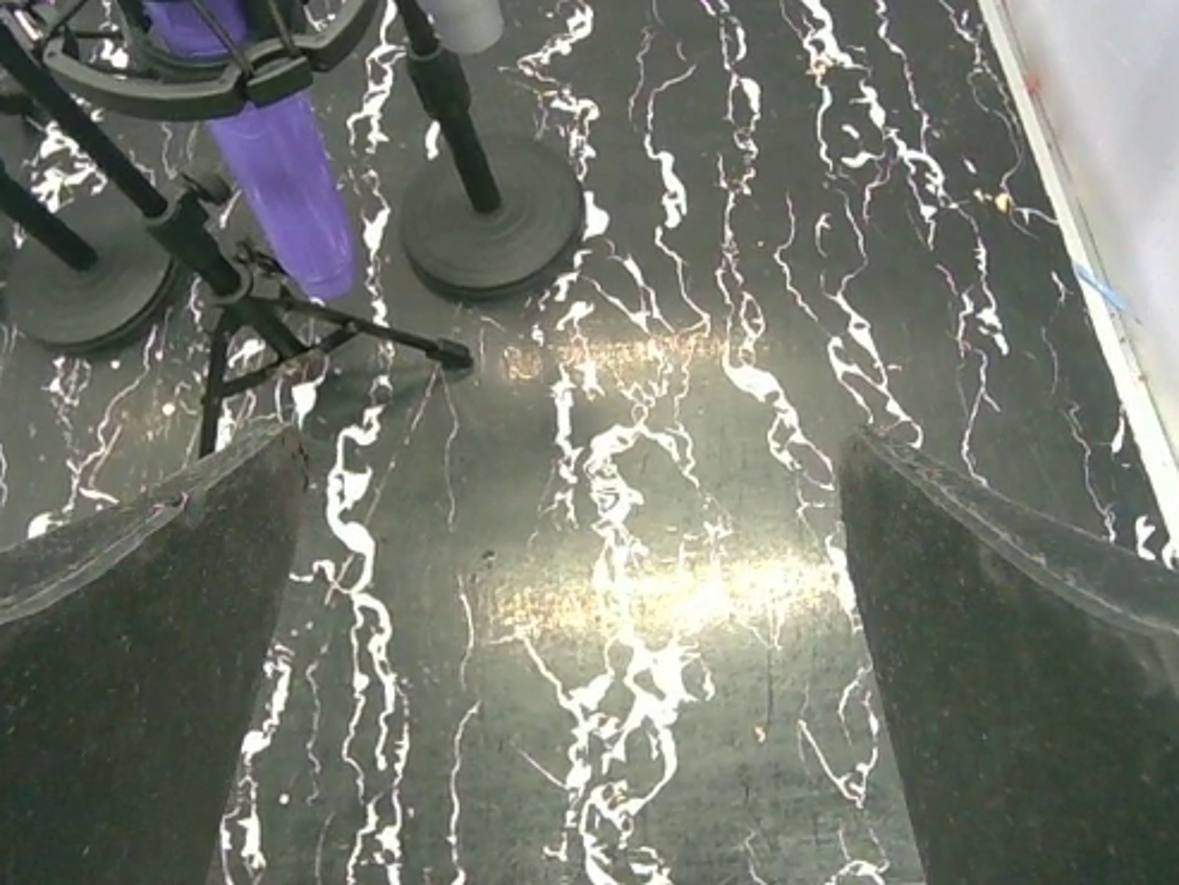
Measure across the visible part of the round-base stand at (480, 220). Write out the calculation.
True span ≈ 10.6 cm
Opposite edges: (402, 220), (584, 220)
Span in the image = 584 − 402 = 182 px
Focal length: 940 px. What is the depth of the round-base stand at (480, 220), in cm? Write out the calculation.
Depth = focal length × true span ÷ span in the image = 940 × 10.6 ÷ 182 = 54.7 cm
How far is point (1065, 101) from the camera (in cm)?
53.8
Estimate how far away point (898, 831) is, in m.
0.395
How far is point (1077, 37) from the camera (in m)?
0.523
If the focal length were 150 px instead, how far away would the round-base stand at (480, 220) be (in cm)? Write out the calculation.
Depth = focal length × true span ÷ span in the image = 150 × 10.6 ÷ 182 = 8.7 cm
